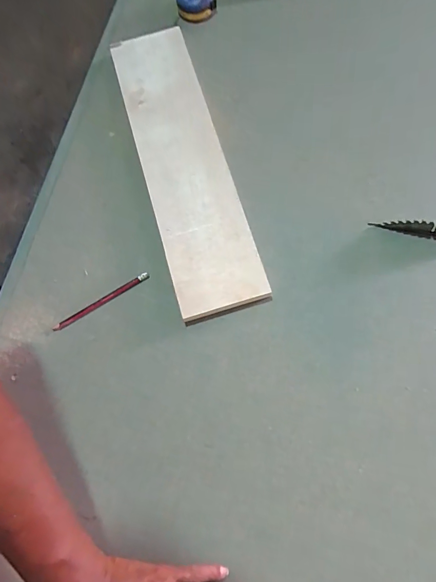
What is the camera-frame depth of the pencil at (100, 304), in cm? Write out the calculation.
Opposite edges: (53, 331), (148, 274)
True span across the view ≈ 15.1 cm
Apparent span = √((148 - 53)² + (331 - 274)²) = 111 px
Focal length ≈ 370 px
Distance = focal length · true span / apparent span = 370 · 15.1 / 111 = 50.3 cm
